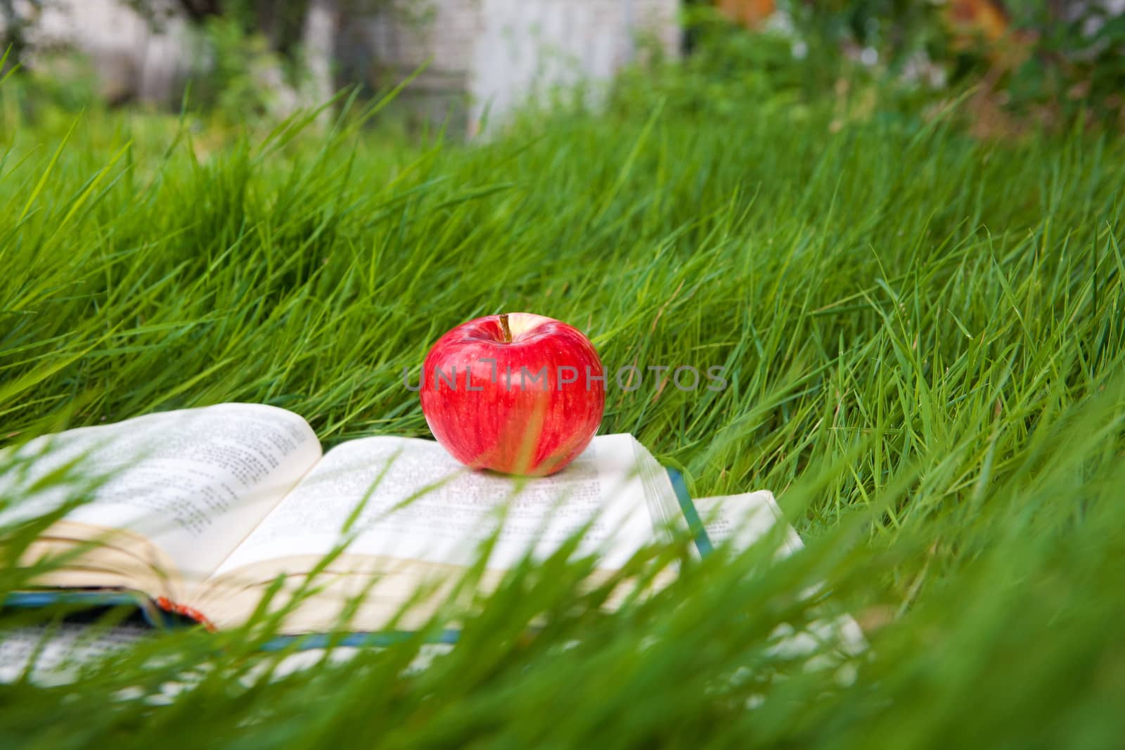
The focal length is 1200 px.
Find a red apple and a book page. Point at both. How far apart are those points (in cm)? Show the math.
Red apple: at (513, 393), depth: about 46.4 cm
Book page: at (453, 506), depth: about 43.8 cm
Difference across the image: about 4.6 cm
Depth difference = 46.4 - 43.8 = 2.6 cm
Distance = sqrt(difference across the image^2 + depth difference^2) = sqrt(4.6^2 + 2.6^2) = 5.3 cm
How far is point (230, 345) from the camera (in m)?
0.555
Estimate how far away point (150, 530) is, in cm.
39.8
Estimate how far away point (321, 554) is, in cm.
39.3
